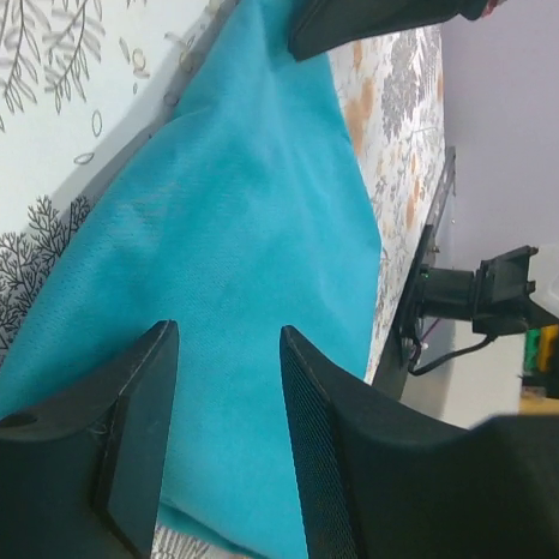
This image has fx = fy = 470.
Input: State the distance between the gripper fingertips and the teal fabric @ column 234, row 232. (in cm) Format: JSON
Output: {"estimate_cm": 4.6}
